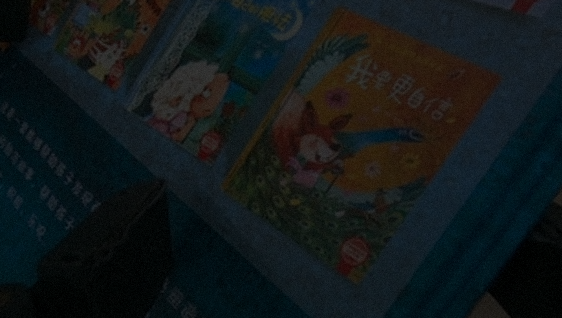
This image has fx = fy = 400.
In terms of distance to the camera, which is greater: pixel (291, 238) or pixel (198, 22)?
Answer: pixel (198, 22)
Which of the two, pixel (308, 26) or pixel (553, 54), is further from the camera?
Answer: pixel (308, 26)
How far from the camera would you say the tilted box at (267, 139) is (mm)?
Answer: 86
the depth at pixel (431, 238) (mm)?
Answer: 68
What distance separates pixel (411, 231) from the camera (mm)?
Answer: 70
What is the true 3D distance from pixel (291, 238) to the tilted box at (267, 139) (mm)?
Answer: 22
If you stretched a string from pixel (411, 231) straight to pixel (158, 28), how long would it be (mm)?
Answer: 83
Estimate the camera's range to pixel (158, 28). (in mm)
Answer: 108
